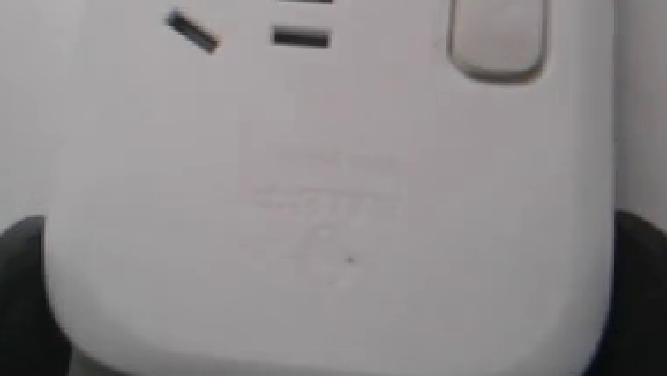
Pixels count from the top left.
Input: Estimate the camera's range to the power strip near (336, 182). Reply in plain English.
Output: The power strip is at a depth of 4.2 inches.
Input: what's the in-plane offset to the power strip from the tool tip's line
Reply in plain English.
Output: You point straight at the power strip after moving 0.0 inches to the right and 0.9 inches up.
